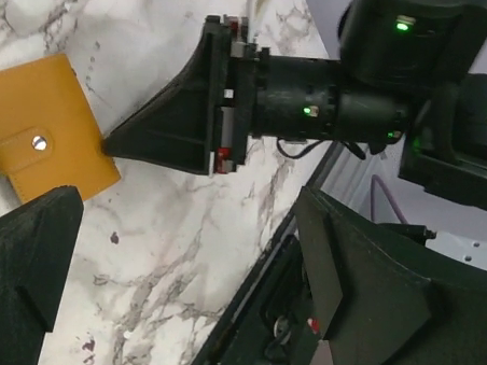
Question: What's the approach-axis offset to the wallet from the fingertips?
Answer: 0.121 m

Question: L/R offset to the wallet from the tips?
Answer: left by 0.111 m

